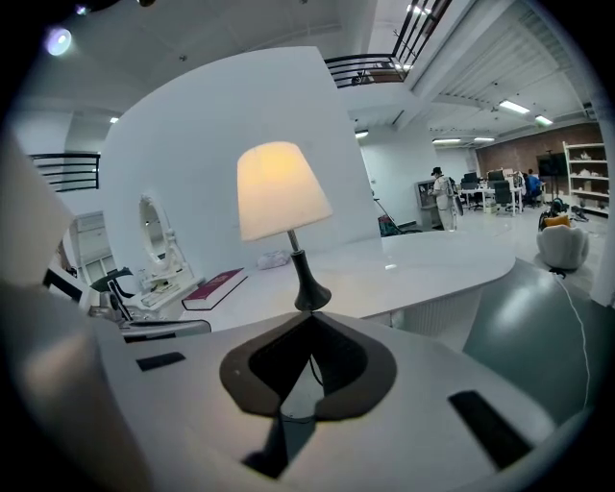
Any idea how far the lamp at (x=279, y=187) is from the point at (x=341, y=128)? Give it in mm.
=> Just about 658 mm.
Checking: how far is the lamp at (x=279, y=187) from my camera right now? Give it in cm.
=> Approximately 22.5 cm.
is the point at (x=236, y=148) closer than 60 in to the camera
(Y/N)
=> Y
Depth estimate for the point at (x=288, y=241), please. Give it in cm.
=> Looks like 77.7 cm.
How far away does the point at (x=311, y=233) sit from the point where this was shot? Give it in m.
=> Depth: 0.759 m.
